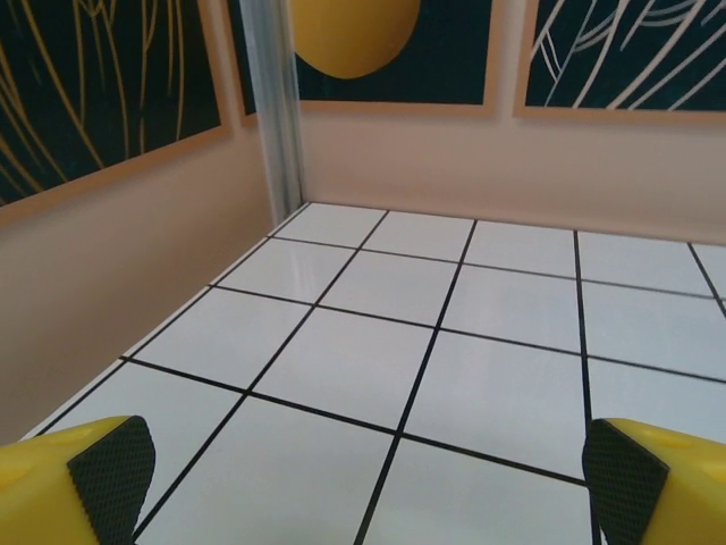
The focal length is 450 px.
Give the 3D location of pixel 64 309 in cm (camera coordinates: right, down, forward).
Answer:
(-21.0, 2.4, 31.4)

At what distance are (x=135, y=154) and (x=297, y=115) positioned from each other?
0.723 feet

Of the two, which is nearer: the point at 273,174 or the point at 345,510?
the point at 345,510

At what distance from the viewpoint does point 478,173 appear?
1.641 ft

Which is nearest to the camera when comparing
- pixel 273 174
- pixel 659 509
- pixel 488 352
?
pixel 659 509

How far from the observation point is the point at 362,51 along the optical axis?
1.580 feet

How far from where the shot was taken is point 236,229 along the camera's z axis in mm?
494

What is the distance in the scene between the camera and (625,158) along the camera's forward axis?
1.449 ft

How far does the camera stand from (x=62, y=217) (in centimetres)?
31.2

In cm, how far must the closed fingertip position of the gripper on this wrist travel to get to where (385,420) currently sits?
17.4

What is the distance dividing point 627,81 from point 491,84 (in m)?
0.12

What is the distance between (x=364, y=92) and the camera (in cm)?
50.1

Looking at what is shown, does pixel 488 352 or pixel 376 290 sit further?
pixel 376 290

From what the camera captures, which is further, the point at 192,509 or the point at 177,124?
the point at 177,124

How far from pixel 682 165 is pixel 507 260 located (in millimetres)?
197

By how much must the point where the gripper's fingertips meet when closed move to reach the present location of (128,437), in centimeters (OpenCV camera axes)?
(-4.6, -0.3, -0.8)

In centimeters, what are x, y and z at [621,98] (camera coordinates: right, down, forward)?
(24.6, -16.7, 42.0)

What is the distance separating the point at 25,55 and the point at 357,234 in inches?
11.80

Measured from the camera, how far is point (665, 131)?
419mm

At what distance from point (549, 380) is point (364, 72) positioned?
37.6 centimetres

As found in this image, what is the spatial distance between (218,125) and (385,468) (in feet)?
1.23

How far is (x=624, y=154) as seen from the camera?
1.443 ft

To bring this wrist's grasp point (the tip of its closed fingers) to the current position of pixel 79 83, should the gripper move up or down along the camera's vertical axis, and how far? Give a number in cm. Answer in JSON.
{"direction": "up", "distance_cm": 17.1}

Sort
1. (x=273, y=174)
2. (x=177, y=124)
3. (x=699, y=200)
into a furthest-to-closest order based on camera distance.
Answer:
1. (x=273, y=174)
2. (x=699, y=200)
3. (x=177, y=124)

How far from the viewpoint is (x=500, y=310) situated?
348 mm

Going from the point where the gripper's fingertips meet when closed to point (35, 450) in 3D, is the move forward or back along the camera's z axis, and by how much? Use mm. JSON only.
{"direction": "back", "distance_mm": 19}

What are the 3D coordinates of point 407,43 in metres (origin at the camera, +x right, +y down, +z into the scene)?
(0.049, -0.240, 0.463)
